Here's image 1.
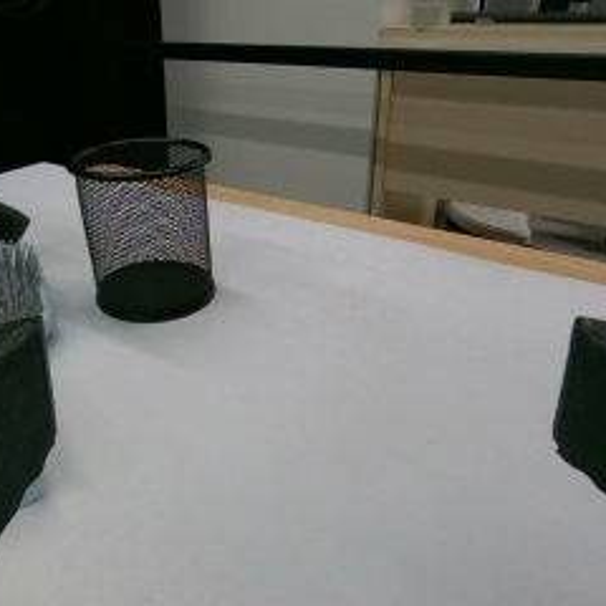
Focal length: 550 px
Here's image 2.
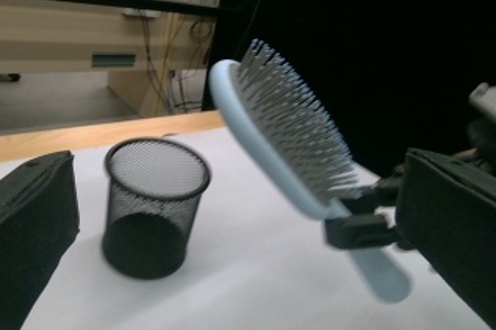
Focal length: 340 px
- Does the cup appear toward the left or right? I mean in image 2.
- Left.
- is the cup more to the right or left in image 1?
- Left.
